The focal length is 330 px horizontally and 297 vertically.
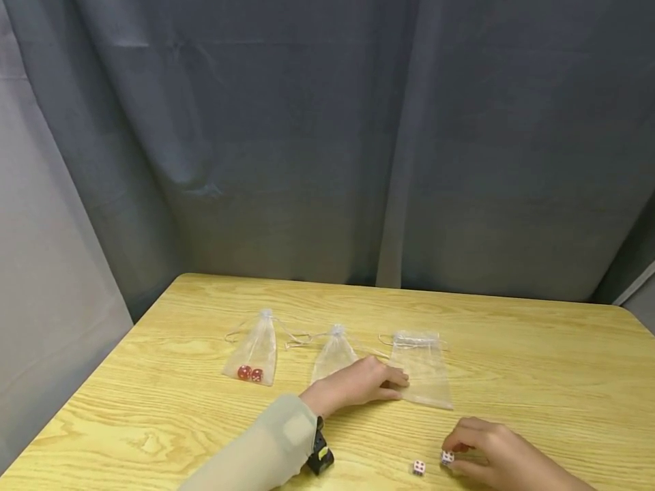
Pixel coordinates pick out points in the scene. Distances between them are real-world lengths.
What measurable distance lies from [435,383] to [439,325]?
0.144m

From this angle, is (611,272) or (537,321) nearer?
(537,321)

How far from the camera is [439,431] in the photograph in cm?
46.8

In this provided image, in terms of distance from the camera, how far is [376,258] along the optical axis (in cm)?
77.4

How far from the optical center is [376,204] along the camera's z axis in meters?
0.663

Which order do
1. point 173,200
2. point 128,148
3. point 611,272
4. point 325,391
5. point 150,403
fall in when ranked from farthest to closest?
point 611,272 > point 173,200 > point 128,148 > point 150,403 > point 325,391

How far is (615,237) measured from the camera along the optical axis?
0.660 m

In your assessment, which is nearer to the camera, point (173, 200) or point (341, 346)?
point (341, 346)

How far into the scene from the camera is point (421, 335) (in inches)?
23.75

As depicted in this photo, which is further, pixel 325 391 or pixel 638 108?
pixel 638 108

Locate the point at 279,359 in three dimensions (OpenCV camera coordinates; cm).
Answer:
(-8.4, 22.2, 58.5)

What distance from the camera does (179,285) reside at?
0.775 m

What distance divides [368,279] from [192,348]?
0.424 m

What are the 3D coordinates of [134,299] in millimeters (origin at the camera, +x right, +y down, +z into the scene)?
(-406, 127, 696)

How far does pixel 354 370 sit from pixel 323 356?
3.72 inches

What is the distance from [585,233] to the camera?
64.5cm

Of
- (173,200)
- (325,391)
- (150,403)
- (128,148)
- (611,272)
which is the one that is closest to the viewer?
(325,391)

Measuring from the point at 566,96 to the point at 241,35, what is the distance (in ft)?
1.582

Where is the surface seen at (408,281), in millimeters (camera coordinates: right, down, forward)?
(182, 92, 758)

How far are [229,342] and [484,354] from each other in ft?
1.503

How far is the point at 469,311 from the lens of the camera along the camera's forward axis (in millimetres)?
690

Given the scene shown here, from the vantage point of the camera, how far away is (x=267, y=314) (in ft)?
1.962

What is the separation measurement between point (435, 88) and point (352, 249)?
1.173 feet
